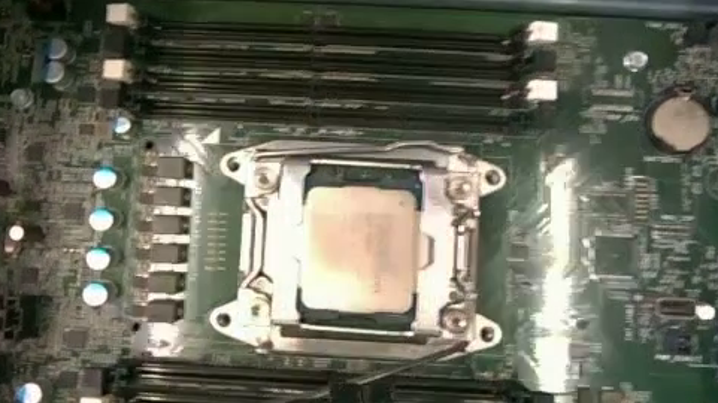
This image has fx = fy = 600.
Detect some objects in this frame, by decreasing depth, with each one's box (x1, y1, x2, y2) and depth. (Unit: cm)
black RAM slot: [145, 48, 524, 79], 21.7 cm
black RAM slot: [137, 75, 518, 107], 21.6 cm
black RAM slot: [136, 99, 528, 133], 21.6 cm
black RAM slot: [145, 22, 522, 52], 21.6 cm
blue-topped capacitor: [45, 37, 75, 63], 21.4 cm
blue-topped capacitor: [43, 61, 72, 90], 21.3 cm
blue-topped capacitor: [113, 115, 133, 136], 21.1 cm
blue-topped capacitor: [93, 166, 119, 191], 20.9 cm
blue-topped capacitor: [88, 207, 116, 233], 20.8 cm
blue-topped capacitor: [85, 246, 113, 272], 20.7 cm
silver CPU processor: [210, 140, 506, 360], 20.6 cm
blue-topped capacitor: [82, 282, 109, 307], 20.6 cm

